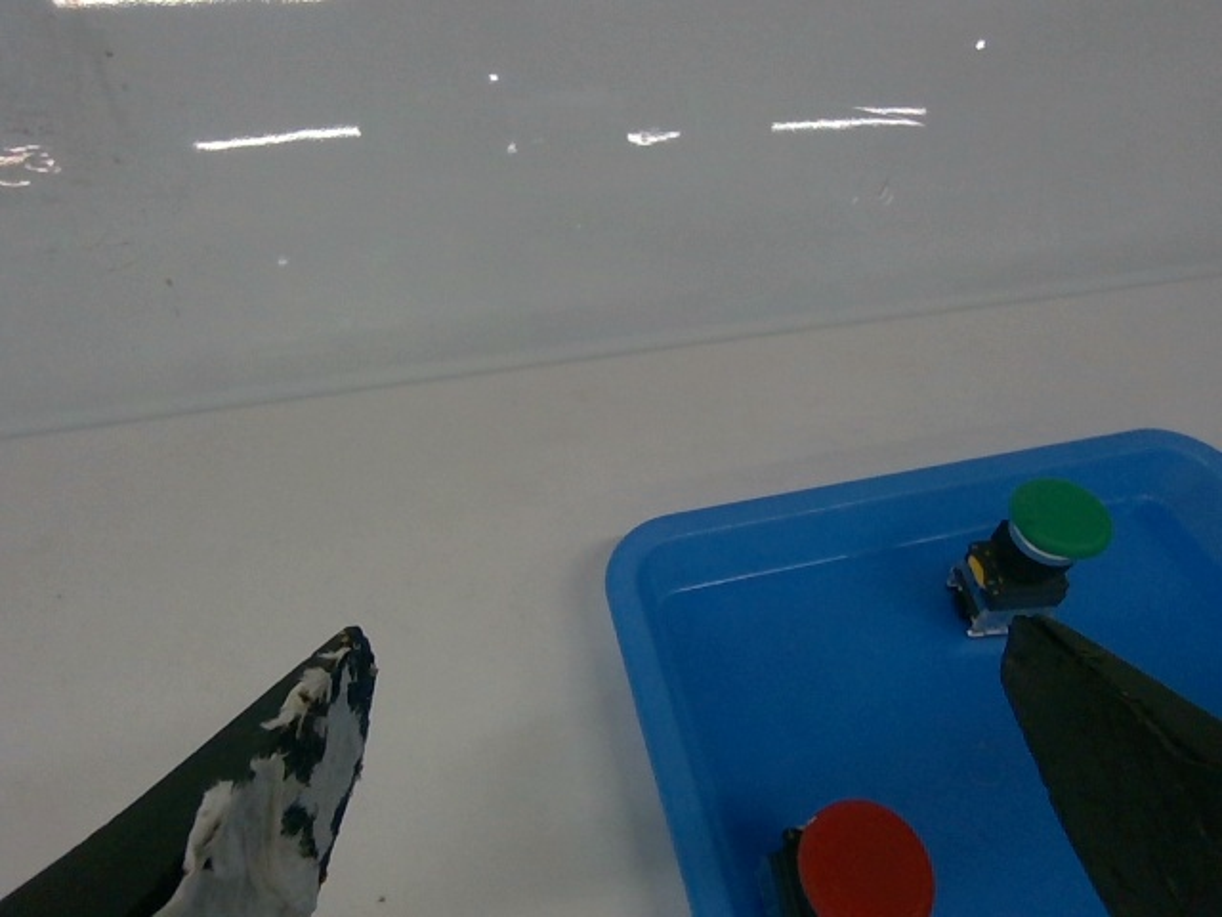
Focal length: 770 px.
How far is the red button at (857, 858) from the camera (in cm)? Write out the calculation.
Physical size ≈ 3.7 cm
Opposite edges: (799, 858), (928, 858)
Apparent size = 928 - 799 = 129 px
Depth = focal length * physical size / apparent size = 770 * 3.7 / 129 = 22.1 cm
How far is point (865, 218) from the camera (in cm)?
49.1
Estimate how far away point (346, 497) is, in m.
0.394
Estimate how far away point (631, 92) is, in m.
0.418
